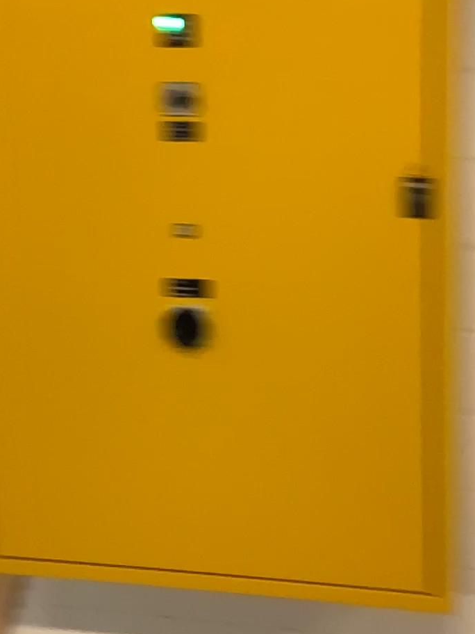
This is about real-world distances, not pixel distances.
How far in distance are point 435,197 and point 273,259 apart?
38 cm

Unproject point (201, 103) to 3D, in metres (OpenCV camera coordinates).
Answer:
(-0.05, -0.32, 1.62)

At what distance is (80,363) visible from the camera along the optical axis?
1774mm

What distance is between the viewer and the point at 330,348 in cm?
168

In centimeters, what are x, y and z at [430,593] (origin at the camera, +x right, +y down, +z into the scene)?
(35, 50, 204)

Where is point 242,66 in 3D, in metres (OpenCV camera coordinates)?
(0.01, -0.36, 1.60)

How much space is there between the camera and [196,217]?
1.67 m

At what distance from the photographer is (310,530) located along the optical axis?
176 cm

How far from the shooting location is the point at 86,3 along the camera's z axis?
1.62 metres

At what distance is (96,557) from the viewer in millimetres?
1855

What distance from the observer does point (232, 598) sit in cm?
212

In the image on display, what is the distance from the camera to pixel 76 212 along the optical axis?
5.60 feet

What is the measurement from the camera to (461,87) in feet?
6.07
